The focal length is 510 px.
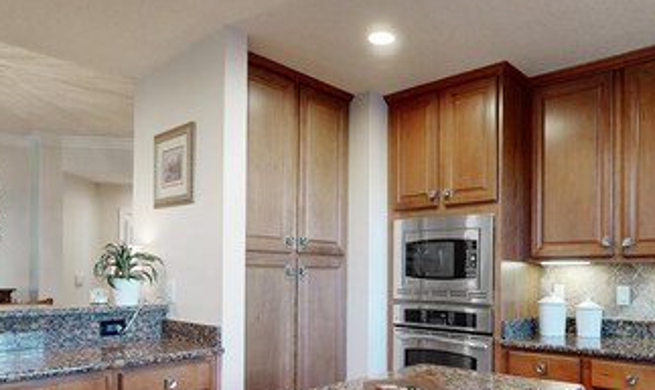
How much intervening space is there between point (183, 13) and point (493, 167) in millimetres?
1734

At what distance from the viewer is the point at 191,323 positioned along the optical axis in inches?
109

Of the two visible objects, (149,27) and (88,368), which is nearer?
(88,368)

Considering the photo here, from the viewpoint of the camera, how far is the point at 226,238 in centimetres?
266

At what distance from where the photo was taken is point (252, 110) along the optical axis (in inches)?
120

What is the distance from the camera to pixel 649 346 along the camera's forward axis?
2.34 m

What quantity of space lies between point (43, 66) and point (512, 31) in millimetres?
3292

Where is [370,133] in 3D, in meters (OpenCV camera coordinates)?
(0.31, -0.39, 3.47)

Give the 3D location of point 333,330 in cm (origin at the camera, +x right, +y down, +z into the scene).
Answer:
(6, 88, 327)

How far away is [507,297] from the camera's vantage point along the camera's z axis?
9.07 feet

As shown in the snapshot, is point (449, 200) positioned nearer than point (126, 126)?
Yes

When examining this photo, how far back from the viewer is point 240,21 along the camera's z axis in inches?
106

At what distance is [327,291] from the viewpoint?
10.7 feet

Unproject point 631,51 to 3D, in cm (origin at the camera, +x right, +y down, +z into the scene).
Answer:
(163, -76, 262)

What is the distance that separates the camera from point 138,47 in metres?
3.06

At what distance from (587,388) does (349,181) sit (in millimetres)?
1955

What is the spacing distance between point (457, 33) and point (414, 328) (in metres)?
1.73

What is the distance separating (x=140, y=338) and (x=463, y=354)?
179cm

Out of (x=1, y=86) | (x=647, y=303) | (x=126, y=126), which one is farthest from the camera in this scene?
(x=126, y=126)

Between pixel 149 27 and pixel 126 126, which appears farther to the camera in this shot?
pixel 126 126

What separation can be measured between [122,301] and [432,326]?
69.1 inches

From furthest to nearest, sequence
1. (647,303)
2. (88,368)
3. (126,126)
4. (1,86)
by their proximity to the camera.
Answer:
(126,126) > (1,86) > (647,303) > (88,368)

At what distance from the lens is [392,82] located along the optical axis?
330cm
